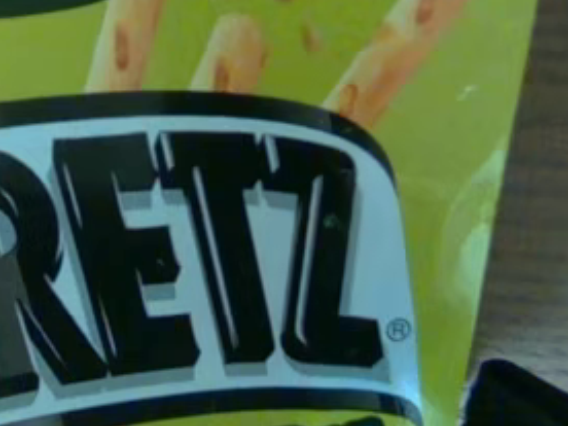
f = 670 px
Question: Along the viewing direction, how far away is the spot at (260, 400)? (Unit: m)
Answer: ~0.071 m

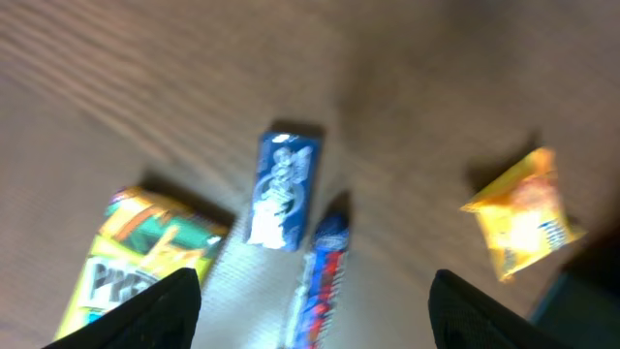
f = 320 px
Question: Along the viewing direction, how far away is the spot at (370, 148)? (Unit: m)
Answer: ~0.228 m

